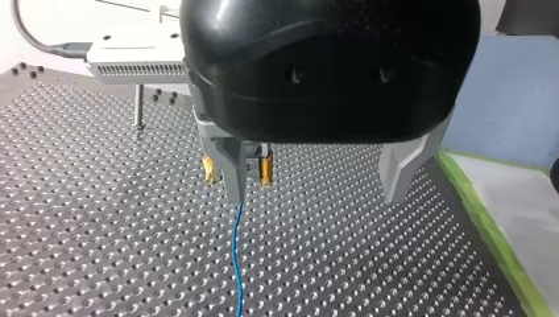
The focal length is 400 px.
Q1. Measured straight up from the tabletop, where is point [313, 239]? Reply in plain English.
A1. Its height is 0.000 m.

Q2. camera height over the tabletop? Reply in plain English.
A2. It's 0.335 m up.

